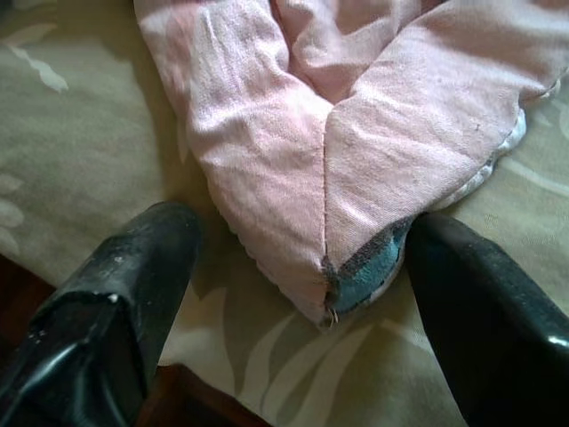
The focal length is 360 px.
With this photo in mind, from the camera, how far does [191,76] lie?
103mm

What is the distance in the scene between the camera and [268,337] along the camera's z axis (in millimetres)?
110

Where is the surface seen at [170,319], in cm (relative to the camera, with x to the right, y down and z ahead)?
(-2.5, 2.5, 8.1)

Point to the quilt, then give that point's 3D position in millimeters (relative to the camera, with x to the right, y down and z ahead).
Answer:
(294, 133), at (4, -20, 95)

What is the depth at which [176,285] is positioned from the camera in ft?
0.28

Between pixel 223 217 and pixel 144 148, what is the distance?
0.04 meters

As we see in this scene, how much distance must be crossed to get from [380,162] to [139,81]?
0.09 metres

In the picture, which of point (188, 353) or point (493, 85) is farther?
point (188, 353)

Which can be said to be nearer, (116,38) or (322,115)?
(322,115)

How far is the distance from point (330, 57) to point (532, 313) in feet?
0.28

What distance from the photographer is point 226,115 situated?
0.10 m

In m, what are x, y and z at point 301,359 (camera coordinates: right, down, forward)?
(0.006, 0.046, 0.108)

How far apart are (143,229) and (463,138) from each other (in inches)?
3.34

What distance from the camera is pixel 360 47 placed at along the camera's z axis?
10.6cm

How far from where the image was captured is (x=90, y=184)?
0.12 m

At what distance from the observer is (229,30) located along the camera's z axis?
0.10 meters

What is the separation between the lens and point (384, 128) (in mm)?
95
